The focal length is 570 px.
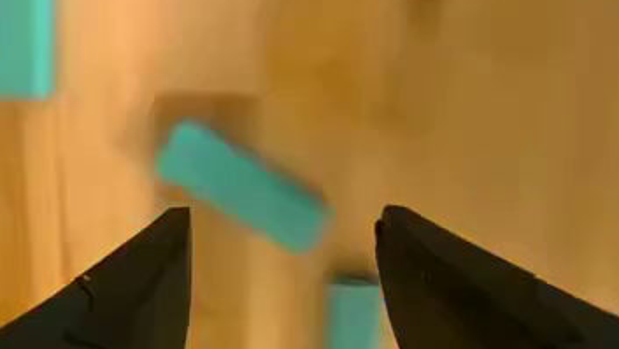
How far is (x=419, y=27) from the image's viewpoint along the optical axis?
0.255m

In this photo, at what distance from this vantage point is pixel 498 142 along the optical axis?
10.76 inches

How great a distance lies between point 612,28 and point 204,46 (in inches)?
7.17

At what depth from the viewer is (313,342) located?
0.283 m

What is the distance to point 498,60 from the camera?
0.867ft

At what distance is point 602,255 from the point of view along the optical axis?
293mm

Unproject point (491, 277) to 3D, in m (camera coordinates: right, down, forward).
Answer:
(0.024, 0.014, 0.080)

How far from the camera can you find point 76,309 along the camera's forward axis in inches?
2.55

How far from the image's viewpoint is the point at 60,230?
0.833ft

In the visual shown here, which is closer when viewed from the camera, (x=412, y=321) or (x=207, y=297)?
(x=412, y=321)

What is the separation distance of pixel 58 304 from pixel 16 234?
0.702 feet

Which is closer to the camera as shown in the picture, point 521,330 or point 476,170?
point 521,330

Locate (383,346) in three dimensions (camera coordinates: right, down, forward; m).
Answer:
(0.034, 0.082, 0.287)

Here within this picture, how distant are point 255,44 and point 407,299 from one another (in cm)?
17.5

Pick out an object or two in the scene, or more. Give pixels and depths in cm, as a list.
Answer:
- teal block (239,186): 25.2 cm

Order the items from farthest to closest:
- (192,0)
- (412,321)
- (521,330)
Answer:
(192,0) → (412,321) → (521,330)

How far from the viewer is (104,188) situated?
9.95 inches

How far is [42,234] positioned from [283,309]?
11.8 centimetres
